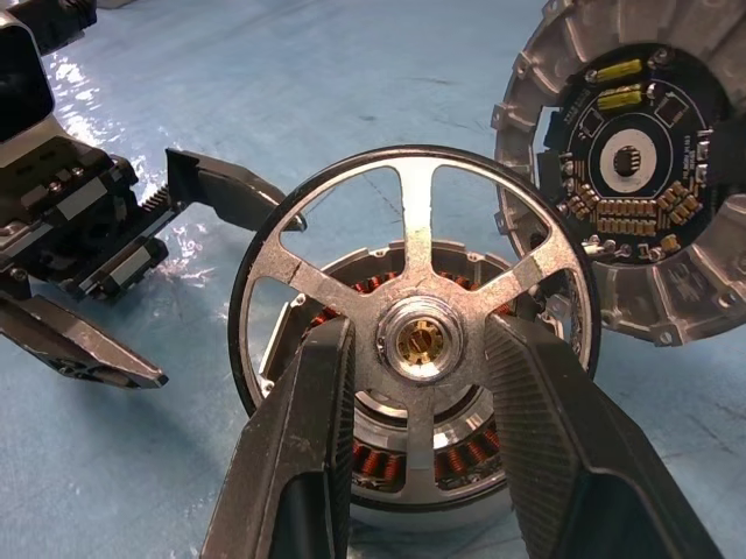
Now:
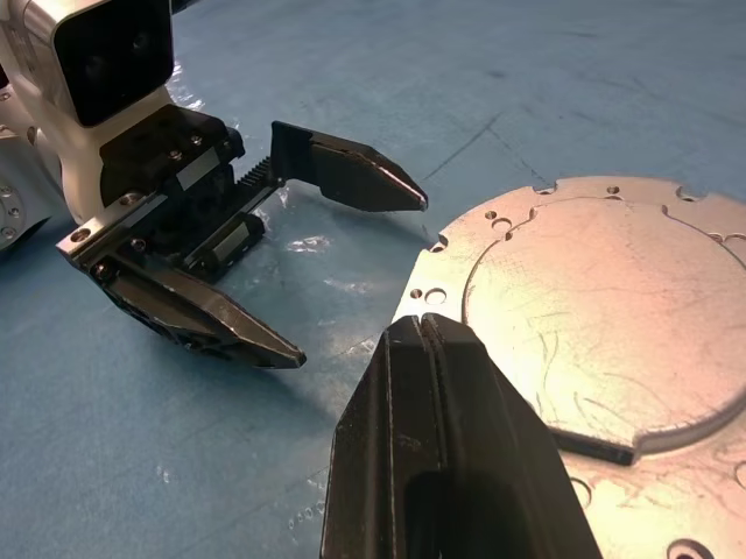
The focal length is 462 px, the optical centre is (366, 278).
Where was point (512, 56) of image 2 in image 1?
[382, 100]
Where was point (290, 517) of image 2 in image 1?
[184, 508]
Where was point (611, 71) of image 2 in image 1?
[459, 115]
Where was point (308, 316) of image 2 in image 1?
[201, 342]
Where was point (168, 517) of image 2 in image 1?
[80, 523]
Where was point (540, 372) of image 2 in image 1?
hidden
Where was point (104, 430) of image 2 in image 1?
[18, 459]
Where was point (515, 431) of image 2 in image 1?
on the gripper
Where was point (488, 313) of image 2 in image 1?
hidden
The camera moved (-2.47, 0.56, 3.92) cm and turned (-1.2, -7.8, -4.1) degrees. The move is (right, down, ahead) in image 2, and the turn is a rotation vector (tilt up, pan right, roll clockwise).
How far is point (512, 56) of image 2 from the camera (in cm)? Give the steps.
Match in image 1: (382, 100)
Lens distortion: small
Corrected for the turn = (382, 100) rotated by (1.2, 7.8, 4.1) degrees = (459, 90)
Disparity in x = 459 - 512 = -53 px
Pixels from centre = 459 - 366 = 93 px
Depth = (focal length · move right - pixels from centre · move ahead) / disparity = (462 · (-2.47) - 93 · 3.92) / (-53) = (-1141.14 - 364.56) / (-53) = -1505.7 / (-53) = 28.4 cm
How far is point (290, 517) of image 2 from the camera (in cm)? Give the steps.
Match in image 1: (184, 508)
Lens distortion: small
Corrected for the turn = (184, 508) rotated by (1.2, 7.8, 4.1) degrees = (240, 476)
Disparity in x = 240 - 290 = -50 px
Pixels from centre = 240 - 366 = -126 px
Depth = (focal length · move right - pixels from centre · move ahead) / disparity = (462 · (-2.47) - (-126) · 3.92) / (-50) = (-1141.14 - (-493.92)) / (-50) = -647.22 / (-50) = 12.9 cm
